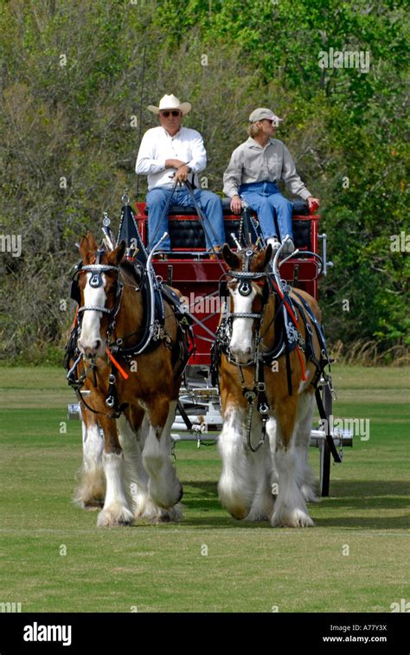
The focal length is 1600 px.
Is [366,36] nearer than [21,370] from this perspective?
No

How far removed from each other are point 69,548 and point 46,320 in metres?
27.5

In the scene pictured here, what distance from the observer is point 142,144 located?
13.5m

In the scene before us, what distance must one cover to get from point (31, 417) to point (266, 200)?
34.7ft

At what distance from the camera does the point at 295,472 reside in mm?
11391

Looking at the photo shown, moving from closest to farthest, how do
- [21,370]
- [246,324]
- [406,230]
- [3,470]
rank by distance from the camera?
[246,324], [3,470], [21,370], [406,230]

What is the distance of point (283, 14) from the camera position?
1949 inches

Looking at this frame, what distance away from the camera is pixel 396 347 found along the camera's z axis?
40750 mm

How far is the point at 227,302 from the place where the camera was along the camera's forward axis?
37.4ft

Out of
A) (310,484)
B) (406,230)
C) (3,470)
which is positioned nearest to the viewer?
(310,484)

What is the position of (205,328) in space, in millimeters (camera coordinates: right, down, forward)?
(4, 7, 12977)

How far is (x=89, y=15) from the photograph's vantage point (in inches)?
1591

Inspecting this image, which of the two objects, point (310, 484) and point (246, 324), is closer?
point (246, 324)

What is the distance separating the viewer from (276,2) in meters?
48.9

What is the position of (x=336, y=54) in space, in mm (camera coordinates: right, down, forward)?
(4049, -8363, 49062)

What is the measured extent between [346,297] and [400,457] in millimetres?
23742

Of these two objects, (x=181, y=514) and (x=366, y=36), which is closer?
(x=181, y=514)

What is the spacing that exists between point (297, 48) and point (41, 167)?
42.1 feet

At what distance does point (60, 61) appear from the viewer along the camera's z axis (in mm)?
39656

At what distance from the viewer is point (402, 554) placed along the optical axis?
9969 mm

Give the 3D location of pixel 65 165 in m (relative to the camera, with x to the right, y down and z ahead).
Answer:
(-3.39, -3.92, 38.78)

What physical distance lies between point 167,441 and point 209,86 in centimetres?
3076

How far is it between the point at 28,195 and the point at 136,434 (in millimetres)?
26756
